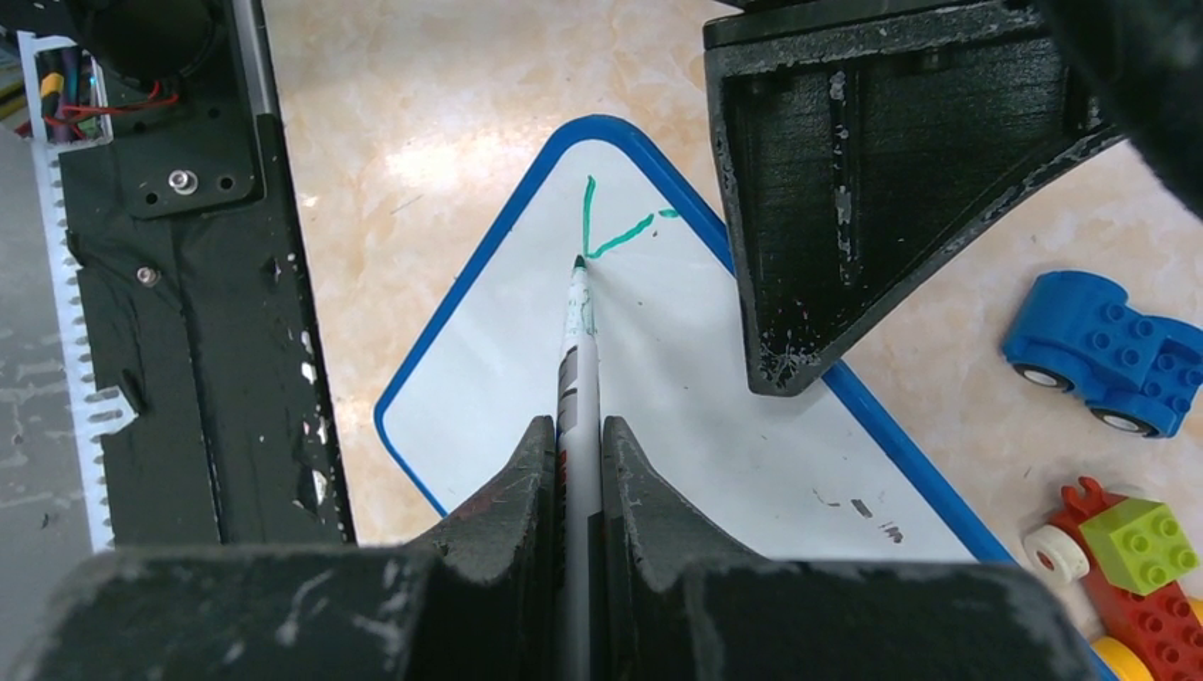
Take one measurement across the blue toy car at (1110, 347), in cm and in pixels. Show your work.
Actual size ≈ 5.0 cm
Opposite edges: (1082, 400), (1131, 310)
Size in pixels = √((1131 - 1082)² + (400 - 310)²) = 102 px
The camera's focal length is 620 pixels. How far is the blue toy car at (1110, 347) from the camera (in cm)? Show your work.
Depth = focal length × actual size / size in pixels = 620 × 5.0 / 102 = 30.4 cm
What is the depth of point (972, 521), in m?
0.146
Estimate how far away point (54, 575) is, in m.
0.313
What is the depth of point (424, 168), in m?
0.340
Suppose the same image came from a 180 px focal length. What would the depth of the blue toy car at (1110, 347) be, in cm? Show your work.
Depth = focal length × actual size / size in pixels = 180 × 5.0 / 102 = 8.8 cm
